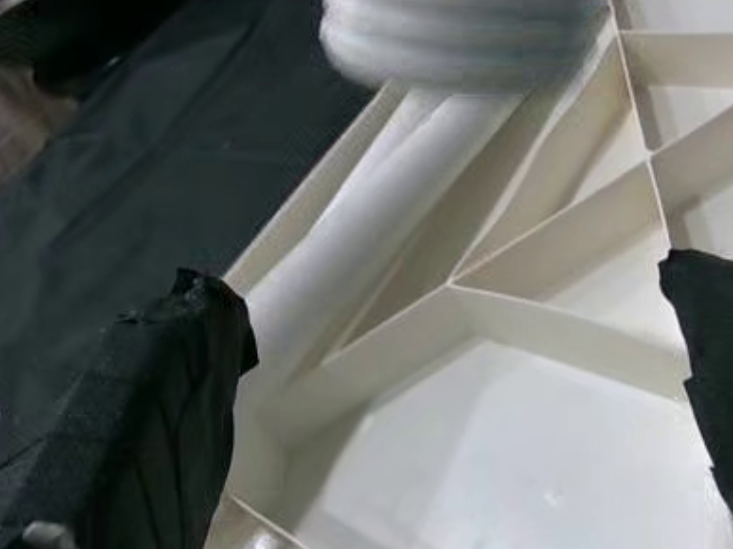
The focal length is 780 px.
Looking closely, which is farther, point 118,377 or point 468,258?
point 468,258

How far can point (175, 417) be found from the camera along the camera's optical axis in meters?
0.080

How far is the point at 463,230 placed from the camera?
33.7 cm

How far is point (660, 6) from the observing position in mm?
382

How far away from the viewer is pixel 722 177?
11.53 inches

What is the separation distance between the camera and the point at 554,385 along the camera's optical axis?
288 mm

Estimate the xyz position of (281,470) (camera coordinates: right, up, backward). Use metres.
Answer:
(-0.033, -0.077, -0.315)

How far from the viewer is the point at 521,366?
0.986 ft

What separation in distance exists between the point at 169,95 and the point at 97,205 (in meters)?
0.126

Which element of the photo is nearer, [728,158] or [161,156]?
[728,158]

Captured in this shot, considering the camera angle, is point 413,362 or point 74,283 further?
point 74,283

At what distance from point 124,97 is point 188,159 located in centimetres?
18.1

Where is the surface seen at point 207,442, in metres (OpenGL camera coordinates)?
(-0.018, -0.019, -0.091)

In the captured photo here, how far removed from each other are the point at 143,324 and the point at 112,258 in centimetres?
46.1

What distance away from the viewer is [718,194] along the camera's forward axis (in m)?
0.293

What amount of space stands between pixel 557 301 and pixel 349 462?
0.104 m

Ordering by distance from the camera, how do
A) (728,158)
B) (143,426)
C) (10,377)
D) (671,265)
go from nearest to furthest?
(143,426) → (671,265) → (728,158) → (10,377)

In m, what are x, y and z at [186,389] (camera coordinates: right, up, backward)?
(-0.019, -0.012, -0.084)

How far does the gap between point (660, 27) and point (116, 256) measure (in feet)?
1.198

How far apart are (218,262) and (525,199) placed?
202mm

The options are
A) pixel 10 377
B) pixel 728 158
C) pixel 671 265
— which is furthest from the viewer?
pixel 10 377

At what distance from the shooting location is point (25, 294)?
55.2 centimetres

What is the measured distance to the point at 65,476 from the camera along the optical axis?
0.215 feet
